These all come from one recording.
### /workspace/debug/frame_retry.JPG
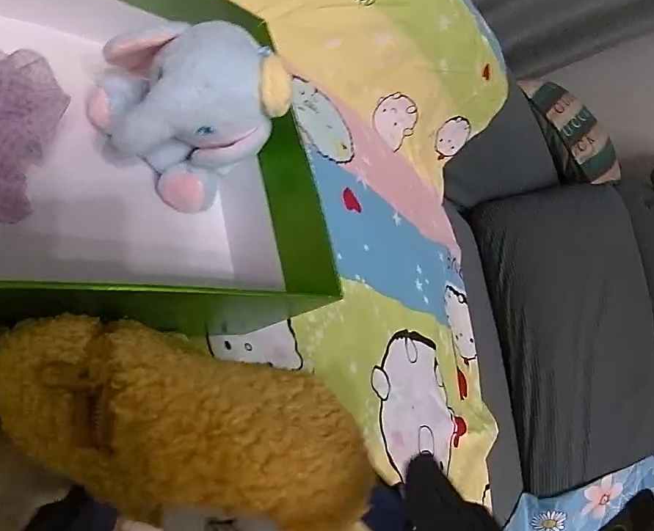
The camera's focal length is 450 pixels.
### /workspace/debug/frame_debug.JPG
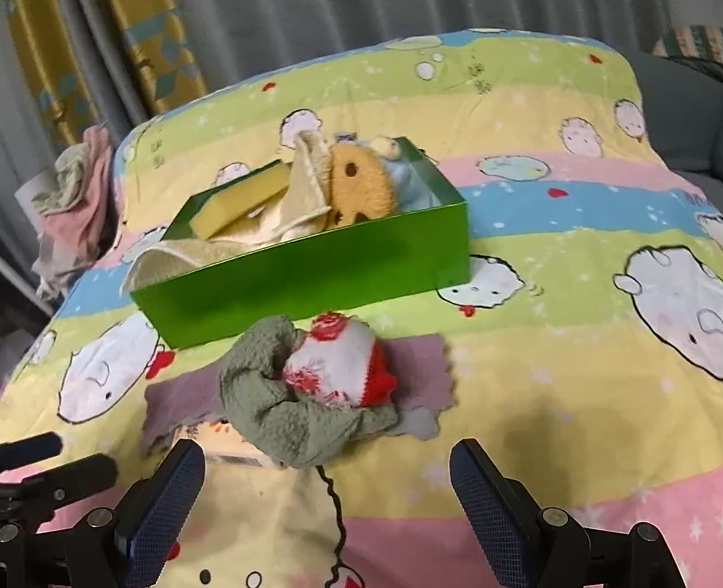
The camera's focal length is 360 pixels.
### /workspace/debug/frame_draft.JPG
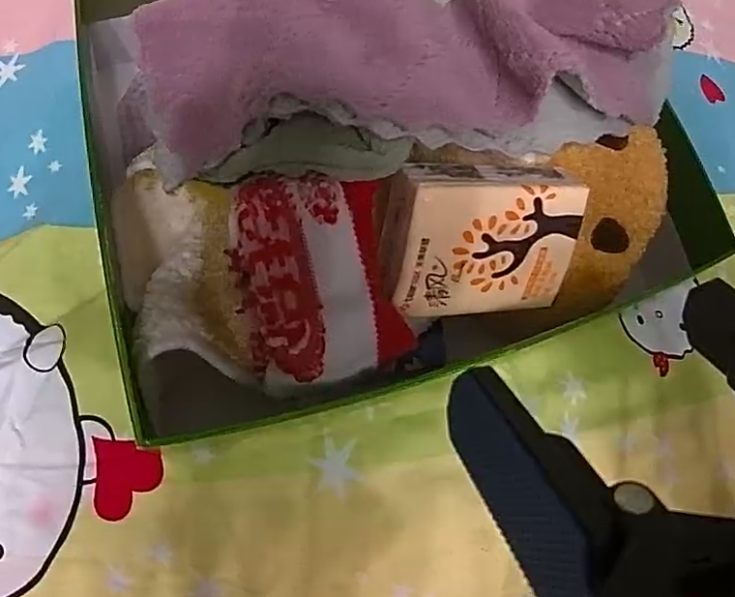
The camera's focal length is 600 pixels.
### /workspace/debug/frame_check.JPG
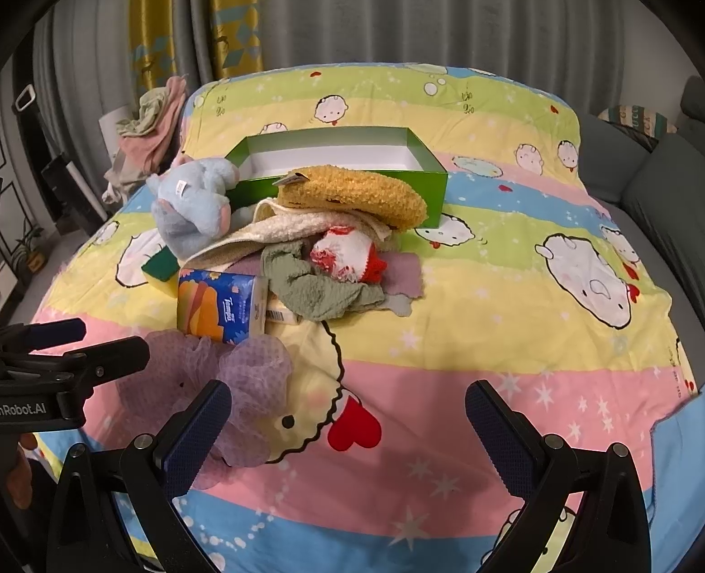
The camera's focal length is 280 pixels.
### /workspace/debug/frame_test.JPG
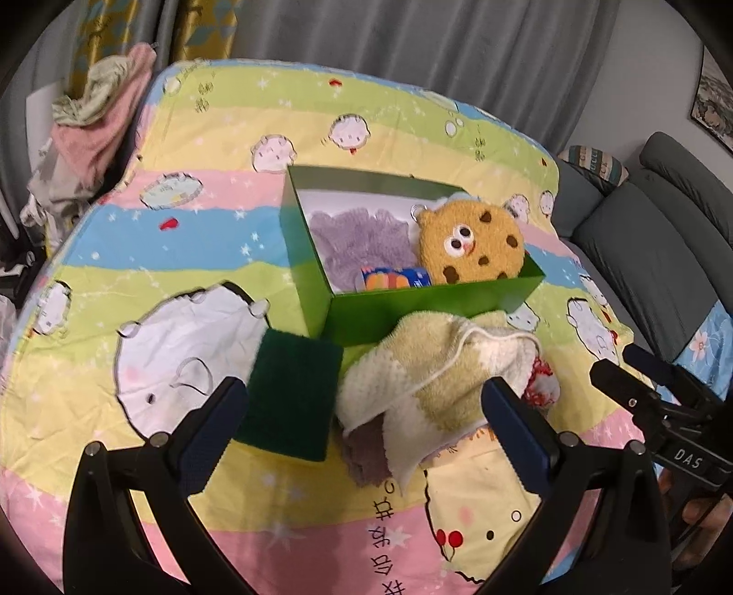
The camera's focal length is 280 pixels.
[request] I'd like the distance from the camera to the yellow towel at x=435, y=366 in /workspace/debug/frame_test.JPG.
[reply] Estimated at 0.187 metres.
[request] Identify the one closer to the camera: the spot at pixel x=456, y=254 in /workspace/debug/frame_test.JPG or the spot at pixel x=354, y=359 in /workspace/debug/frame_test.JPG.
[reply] Should be the spot at pixel x=354, y=359 in /workspace/debug/frame_test.JPG.
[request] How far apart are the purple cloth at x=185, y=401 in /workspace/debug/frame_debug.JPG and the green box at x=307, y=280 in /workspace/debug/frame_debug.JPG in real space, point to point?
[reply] About 0.123 metres.
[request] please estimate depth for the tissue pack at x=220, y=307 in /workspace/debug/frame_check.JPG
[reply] Depth: 0.182 metres.
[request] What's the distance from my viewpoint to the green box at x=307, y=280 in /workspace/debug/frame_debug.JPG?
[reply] About 0.266 metres.
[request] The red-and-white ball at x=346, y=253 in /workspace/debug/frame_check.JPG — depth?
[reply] The red-and-white ball at x=346, y=253 in /workspace/debug/frame_check.JPG sits about 0.188 metres away.
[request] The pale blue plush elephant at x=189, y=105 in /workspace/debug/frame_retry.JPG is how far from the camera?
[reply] 0.184 metres.
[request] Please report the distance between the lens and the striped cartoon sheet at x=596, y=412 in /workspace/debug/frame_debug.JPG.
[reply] The depth is 0.168 metres.
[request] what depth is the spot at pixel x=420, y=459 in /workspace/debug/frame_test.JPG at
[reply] That's 0.141 metres.
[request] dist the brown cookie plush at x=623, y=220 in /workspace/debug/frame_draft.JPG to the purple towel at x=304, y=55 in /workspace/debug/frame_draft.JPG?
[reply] Close to 0.150 metres.
